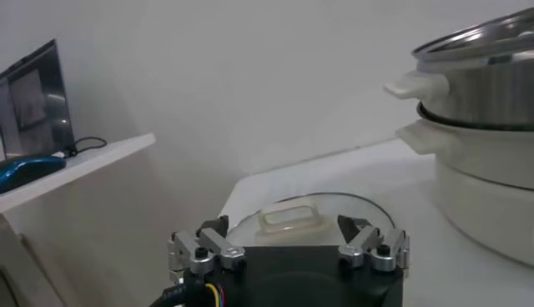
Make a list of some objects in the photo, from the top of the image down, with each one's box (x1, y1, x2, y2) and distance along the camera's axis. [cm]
1. glass pot lid: [412, 8, 534, 61]; 37.8 cm
2. white electric steamer pot: [385, 8, 534, 265]; 24.1 cm
3. blue computer mouse: [0, 155, 66, 194]; 36.3 cm
4. glass pot lid: [227, 193, 395, 246]; 39.5 cm

